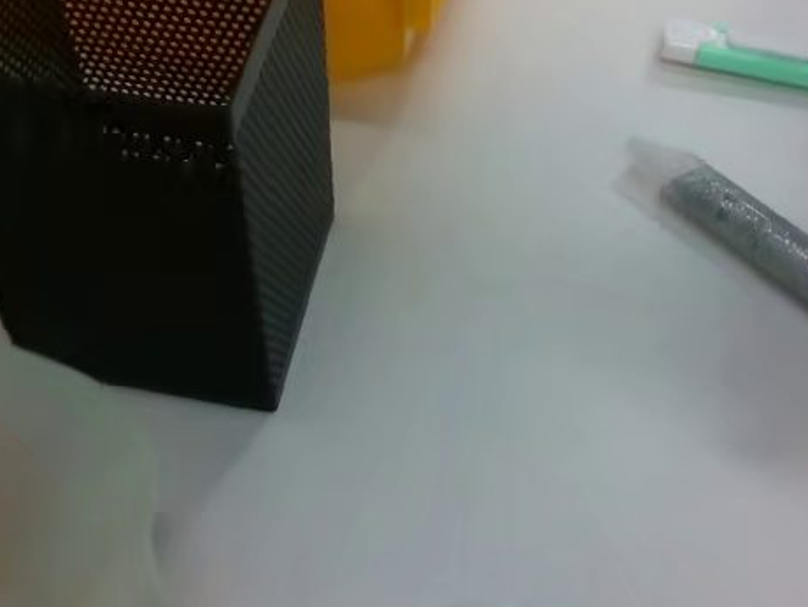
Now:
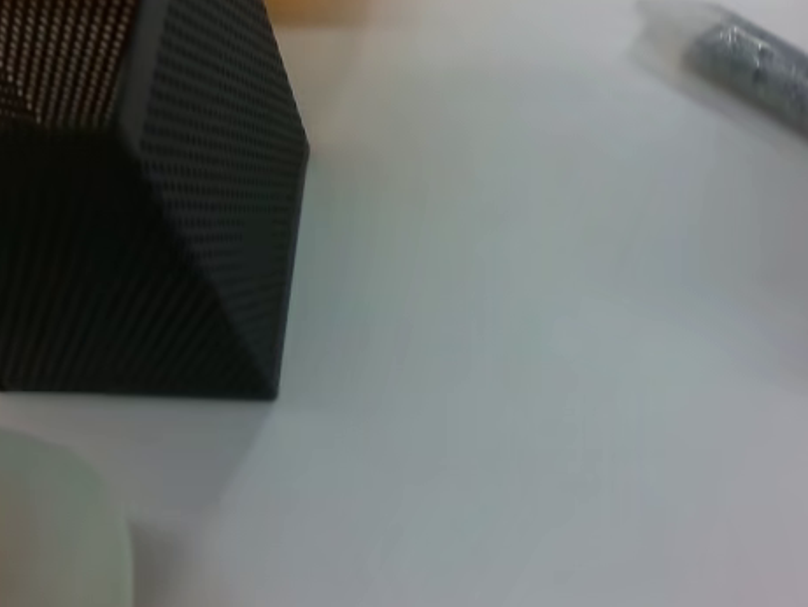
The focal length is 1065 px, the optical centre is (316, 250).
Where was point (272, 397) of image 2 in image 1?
[272, 409]
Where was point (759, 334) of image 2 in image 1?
[698, 421]
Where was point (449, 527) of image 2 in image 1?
[412, 540]
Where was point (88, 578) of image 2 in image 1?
[114, 496]
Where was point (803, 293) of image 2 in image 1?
[738, 394]
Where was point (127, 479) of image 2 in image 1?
[134, 461]
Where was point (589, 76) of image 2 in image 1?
[580, 196]
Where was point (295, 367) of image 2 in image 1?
[296, 390]
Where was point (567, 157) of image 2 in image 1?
[553, 256]
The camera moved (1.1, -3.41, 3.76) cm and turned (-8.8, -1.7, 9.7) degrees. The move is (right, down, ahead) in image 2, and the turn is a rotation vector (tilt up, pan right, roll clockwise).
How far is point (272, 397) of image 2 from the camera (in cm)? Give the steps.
Same point in image 1: (272, 409)
Lens distortion: small
Corrected for the turn = (272, 409) rotated by (8.8, 1.7, -9.7) degrees = (317, 247)
Shift in y = 247 - 397 = -150 px
Pixels from centre = 247 - 250 = -3 px
Depth = (focal length * move down - pixels from centre * move ahead) / shift = (1065 * (-3.41) - (-3) * 3.76) / (-150) = (-3631.65 - (-11.28)) / (-150) = -3620.37 / (-150) = 24.1 cm
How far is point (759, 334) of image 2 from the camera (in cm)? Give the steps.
Same point in image 1: (698, 421)
Lens distortion: small
Corrected for the turn = (698, 421) rotated by (8.8, 1.7, -9.7) degrees = (740, 188)
Shift in y = 188 - 334 = -146 px
Pixels from centre = 188 - 250 = -62 px
Depth = (focal length * move down - pixels from centre * move ahead) / shift = (1065 * (-3.41) - (-62) * 3.76) / (-146) = (-3631.65 - (-233.12)) / (-146) = -3398.53 / (-146) = 23.3 cm
